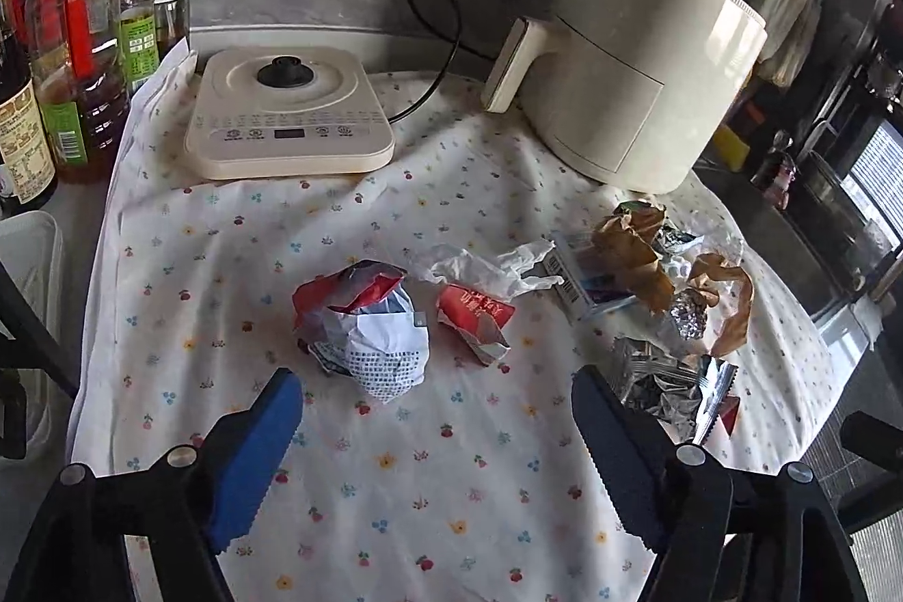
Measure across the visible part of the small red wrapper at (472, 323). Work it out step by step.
Actual size: about 4.5 cm
Edge pixels: (435, 308), (504, 337)
Size in pixels = sqrt((504 - 435)^2 + (337 - 308)^2) = 75 px
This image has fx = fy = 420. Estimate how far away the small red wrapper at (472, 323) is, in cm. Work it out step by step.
Distance = focal length * actual size / size in pixels = 420 * 4.5 / 75 = 25.2 cm
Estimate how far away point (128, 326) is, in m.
0.194
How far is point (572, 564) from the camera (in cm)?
16.9
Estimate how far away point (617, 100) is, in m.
0.351
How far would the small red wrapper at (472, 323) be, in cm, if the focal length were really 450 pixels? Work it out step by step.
Distance = focal length * actual size / size in pixels = 450 * 4.5 / 75 = 27.0 cm
